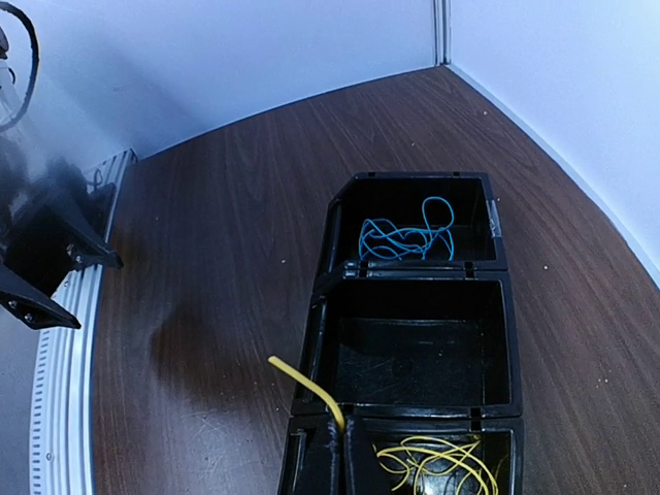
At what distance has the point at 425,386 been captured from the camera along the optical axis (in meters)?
0.296

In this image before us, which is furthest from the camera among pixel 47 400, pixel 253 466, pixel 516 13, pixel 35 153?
pixel 35 153

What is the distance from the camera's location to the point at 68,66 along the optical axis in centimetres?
47.2

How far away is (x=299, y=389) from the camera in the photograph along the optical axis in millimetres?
283

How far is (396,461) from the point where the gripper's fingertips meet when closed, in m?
0.214

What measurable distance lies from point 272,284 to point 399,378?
0.177 metres

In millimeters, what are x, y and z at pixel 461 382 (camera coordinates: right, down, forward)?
(116, 126, 292)

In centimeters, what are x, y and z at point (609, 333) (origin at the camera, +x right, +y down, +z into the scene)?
(29.1, 9.3, 28.3)

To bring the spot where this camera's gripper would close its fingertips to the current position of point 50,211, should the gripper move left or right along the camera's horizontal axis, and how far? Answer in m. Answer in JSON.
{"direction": "left", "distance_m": 0.219}

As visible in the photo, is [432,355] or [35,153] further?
[35,153]

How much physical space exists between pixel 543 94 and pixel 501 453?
1.644 feet

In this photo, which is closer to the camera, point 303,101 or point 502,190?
point 502,190

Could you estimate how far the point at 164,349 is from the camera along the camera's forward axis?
36.2 cm

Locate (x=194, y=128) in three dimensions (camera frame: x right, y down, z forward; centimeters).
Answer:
(-29.9, -24.9, 67.6)

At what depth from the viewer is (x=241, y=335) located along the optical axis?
36.0cm

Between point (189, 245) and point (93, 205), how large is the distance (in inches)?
9.71

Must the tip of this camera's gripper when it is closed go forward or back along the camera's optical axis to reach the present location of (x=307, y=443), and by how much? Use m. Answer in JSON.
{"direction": "forward", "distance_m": 0.153}

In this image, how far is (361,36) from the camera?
2.048 feet

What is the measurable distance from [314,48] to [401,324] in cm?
55.8

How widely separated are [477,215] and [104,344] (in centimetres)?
48.1

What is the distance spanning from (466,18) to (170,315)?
2.346 ft

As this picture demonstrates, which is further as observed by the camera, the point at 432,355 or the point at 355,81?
the point at 355,81

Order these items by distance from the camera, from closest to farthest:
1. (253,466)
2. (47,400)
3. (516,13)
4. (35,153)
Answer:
(253,466)
(47,400)
(516,13)
(35,153)

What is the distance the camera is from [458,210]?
0.373 metres

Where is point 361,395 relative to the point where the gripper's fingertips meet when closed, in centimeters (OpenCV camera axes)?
(2.3, 8.4, 21.0)

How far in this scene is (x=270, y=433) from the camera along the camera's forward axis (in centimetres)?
29.3

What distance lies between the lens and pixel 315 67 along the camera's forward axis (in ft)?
2.142
